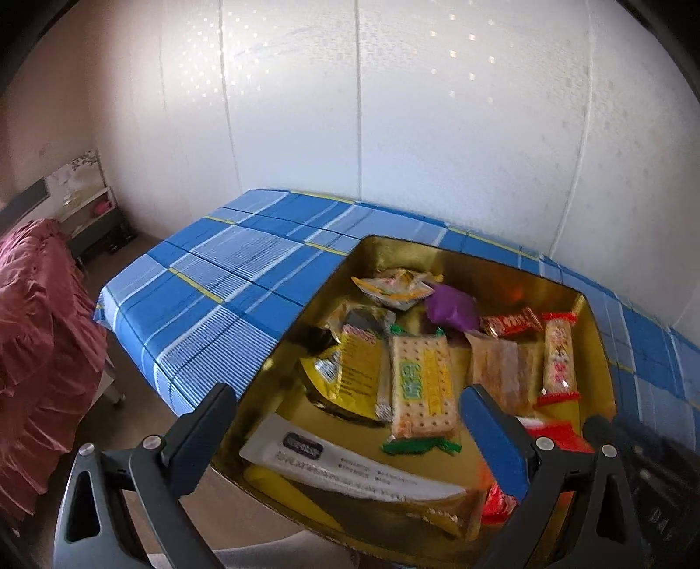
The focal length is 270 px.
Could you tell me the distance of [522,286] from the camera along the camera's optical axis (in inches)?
10.50

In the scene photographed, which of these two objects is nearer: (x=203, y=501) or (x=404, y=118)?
(x=404, y=118)

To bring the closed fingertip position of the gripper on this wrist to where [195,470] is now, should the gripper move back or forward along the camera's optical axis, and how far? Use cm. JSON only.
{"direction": "back", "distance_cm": 6.7}

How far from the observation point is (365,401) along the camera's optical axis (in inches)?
7.39

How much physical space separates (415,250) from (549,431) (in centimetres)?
23.7

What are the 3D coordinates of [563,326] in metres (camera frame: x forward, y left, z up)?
(0.224, -0.238, -0.027)

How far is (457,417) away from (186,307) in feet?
1.081

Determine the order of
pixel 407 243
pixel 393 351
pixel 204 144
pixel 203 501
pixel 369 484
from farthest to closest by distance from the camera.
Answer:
1. pixel 204 144
2. pixel 203 501
3. pixel 407 243
4. pixel 393 351
5. pixel 369 484

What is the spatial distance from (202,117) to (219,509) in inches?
44.62

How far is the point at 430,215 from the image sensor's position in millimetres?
487

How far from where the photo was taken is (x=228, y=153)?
0.644 m

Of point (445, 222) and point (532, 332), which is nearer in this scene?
point (532, 332)

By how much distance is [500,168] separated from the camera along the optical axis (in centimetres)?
36.0

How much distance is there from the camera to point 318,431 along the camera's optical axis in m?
0.196

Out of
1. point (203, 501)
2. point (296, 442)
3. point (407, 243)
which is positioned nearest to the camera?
point (296, 442)

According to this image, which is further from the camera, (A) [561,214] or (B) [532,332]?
(A) [561,214]

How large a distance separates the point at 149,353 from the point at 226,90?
0.686 m

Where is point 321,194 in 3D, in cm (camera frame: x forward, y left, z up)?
(56.7, 5.7, 24.2)

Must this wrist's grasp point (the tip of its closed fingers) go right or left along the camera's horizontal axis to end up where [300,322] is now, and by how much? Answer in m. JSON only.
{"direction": "left", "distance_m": 0.038}

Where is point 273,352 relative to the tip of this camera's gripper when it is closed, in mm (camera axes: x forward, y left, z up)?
(60, 54, -3)

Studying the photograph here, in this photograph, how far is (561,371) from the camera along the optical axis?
187 mm

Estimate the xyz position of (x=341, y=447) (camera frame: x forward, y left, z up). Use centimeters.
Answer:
(17.5, 0.4, -10.6)

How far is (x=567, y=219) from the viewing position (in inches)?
13.15

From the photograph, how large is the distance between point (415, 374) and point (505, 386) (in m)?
0.083

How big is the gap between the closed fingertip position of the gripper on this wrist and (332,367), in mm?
66

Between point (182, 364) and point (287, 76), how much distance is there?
58.8 centimetres

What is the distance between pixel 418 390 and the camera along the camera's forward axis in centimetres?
19.6
